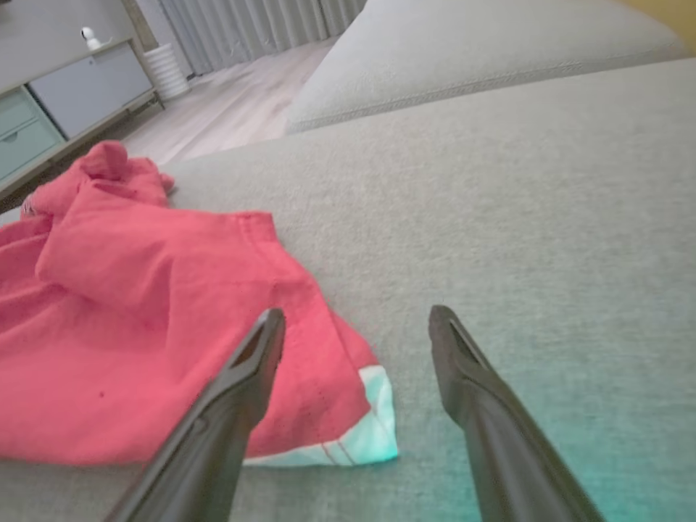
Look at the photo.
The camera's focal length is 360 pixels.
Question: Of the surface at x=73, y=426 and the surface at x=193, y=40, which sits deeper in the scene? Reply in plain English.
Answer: the surface at x=193, y=40

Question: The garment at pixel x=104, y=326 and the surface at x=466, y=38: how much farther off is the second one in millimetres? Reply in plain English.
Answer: My estimate is 359 mm.

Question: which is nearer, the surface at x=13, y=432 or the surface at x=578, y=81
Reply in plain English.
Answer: Pretty sure it's the surface at x=13, y=432.

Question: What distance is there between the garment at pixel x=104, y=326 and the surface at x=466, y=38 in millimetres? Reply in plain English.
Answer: Close to 569 mm.

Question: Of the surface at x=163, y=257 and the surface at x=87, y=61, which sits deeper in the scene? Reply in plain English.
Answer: The surface at x=87, y=61 is more distant.

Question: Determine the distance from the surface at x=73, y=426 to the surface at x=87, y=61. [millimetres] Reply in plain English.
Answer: Just about 2809 mm.

